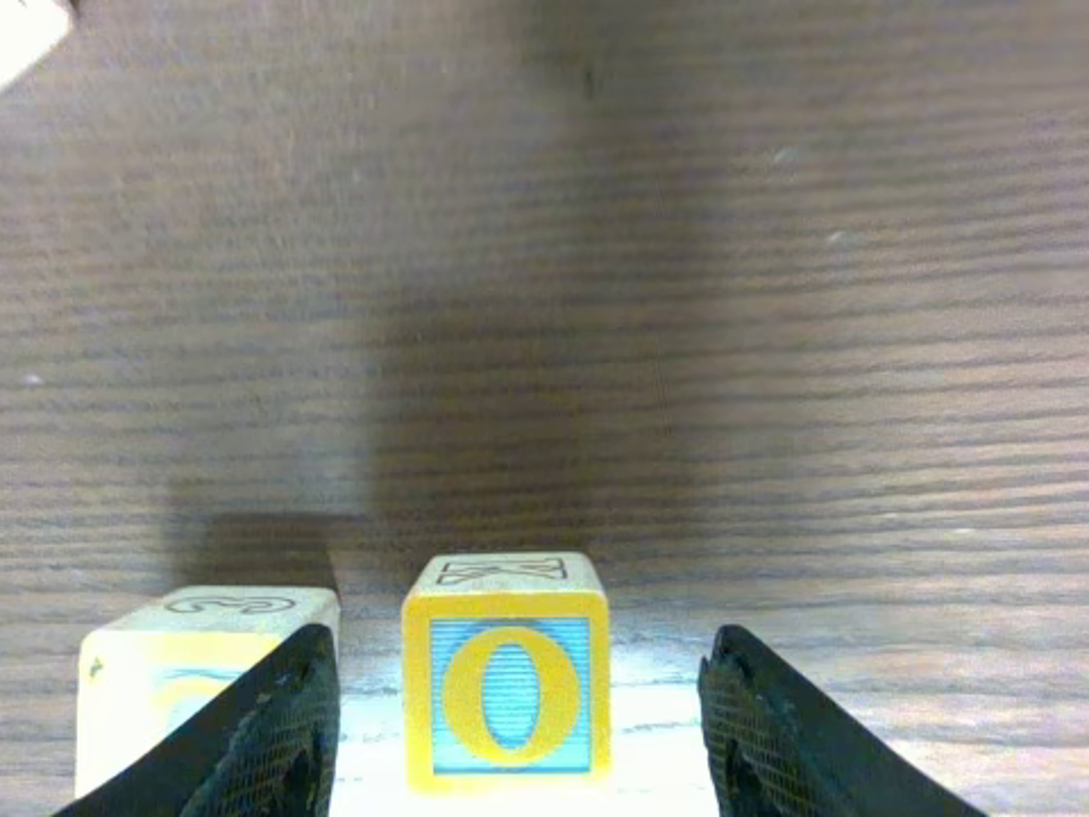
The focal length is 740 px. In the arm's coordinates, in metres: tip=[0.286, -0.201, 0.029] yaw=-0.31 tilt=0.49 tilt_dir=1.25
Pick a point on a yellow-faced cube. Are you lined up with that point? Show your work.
Yellow-faced cube: at (504, 613)
Spot straight below the gripper: (506, 658)
Gap right in the image ≈ -0.001 m
Gap up in the image ≈ 0.005 m
Image right, in the arm's axes = (cos(yaw), sin(yaw)) = (cos(-0.31), sin(-0.31)) = (0.952, -0.305)
Image up, in the arm's axes = (-sin(yaw), cos(yaw)) = (0.305, 0.952)
Move = gap right × image right + gap up × image up = -0.001 × (0.952, -0.305) + 0.005 × (0.305, 0.952) = (0.001, 0.005) m
New position = tip + move = (0.286, -0.201) + (0.001, 0.005) = (0.287, -0.196) m
Distance to move = √(0.001² + 0.005²) = 0.005 m
Lined up (within 0.02 m)? 0.005 < 0.02, so yes
